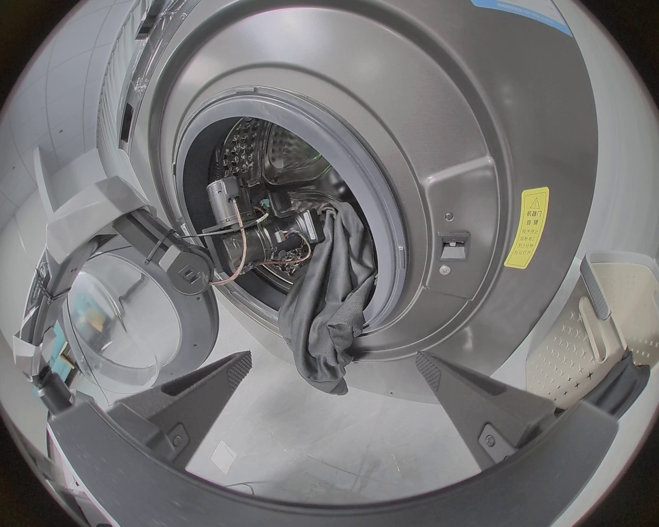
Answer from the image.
Farther one, point [484, 199] or point [246, 410]? Reply in plain English. Answer: I'd go with point [246, 410].
Please report the distance between the lens and point [276, 102]. Give it in cm. Reply in plain English. Answer: The camera is 8.7 cm from point [276, 102].
What's farther from the viewpoint: point [394, 178] or point [407, 278]? Reply in plain English. Answer: Point [407, 278] is the more distant one.
distance from point [407, 278] to point [271, 383] in cm? Reply in plain English. Answer: approx 59.5 cm
how far away is point [271, 383] from the camera in this shot
Give it in cm. Reply in plain English. Answer: Approximately 51.1 cm.
